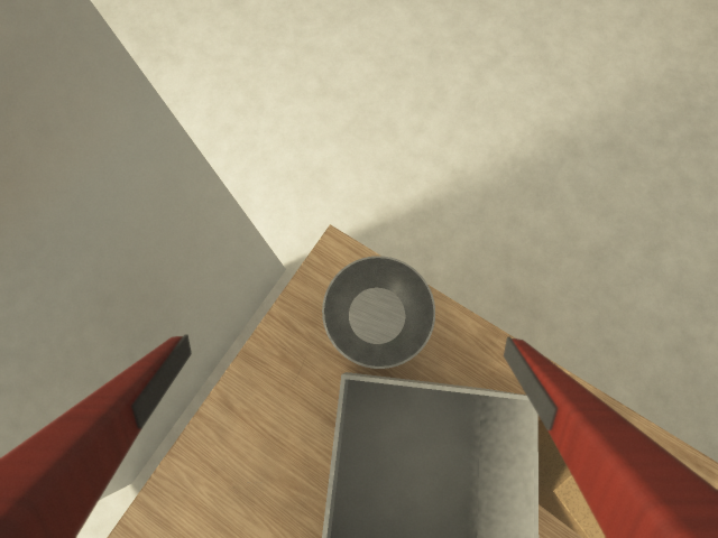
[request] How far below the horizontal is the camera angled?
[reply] about 75 degrees
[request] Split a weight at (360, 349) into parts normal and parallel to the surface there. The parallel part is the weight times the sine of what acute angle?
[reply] about 50 degrees
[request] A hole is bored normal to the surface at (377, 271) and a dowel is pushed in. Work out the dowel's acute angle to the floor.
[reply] about 35 degrees
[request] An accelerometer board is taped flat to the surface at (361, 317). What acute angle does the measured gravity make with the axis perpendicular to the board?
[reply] about 0 degrees
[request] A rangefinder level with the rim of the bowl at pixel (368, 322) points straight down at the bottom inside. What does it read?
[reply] about 1.5in
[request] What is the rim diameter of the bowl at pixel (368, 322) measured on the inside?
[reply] about 4.3in
